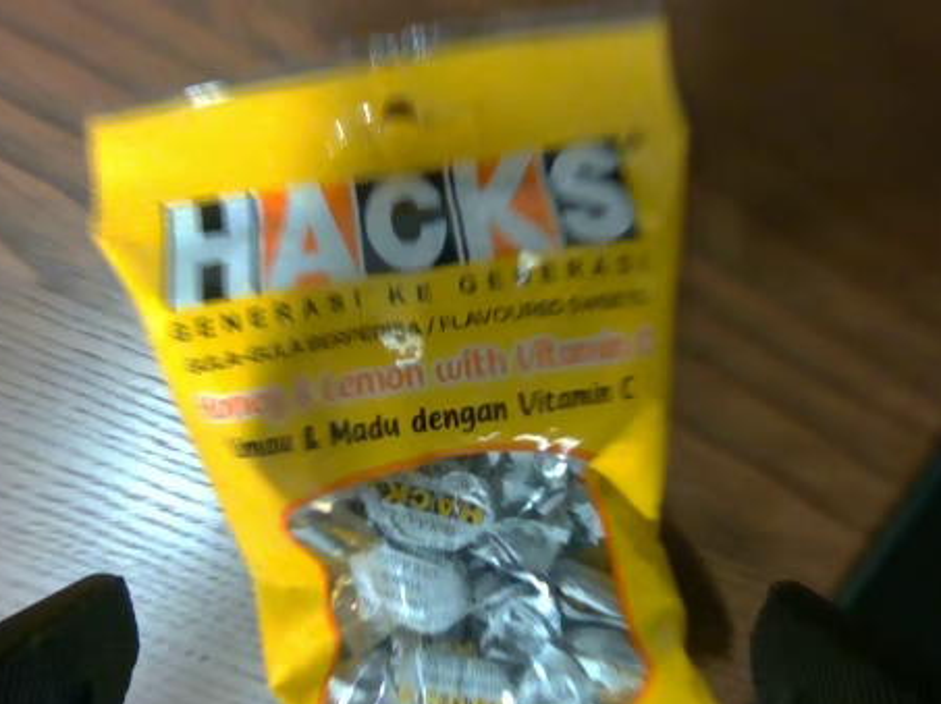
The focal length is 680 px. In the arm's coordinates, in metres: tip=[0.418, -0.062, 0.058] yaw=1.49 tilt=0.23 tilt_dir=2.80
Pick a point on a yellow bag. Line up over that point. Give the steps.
Yellow bag: pixel (385, 229)
Spot straight below the gripper: (426, 531)
Gap right in the picture: about -0.006 m
Gap up in the picture: about 0.053 m
Picture right, in the arm's axes = (cos(yaw), sin(yaw)) = (cos(1.49), sin(1.49)) = (0.081, 0.997)
Picture up, in the arm's axes = (-sin(yaw), cos(yaw)) = (-0.997, 0.081)
Move = gap right * picture right + gap up * picture up = -0.006 * (0.081, 0.997) + 0.053 * (-0.997, 0.081) = (-0.053, -0.002) m
Goal = tip + move = (0.418, -0.062) + (-0.053, -0.002) = (0.365, -0.064) m
Distance to move = sqrt((-0.053)^2 + (-0.002)^2) = 0.053 m
Lined up before moving (within 0.02 m)? 0.053 >= 0.02, so no
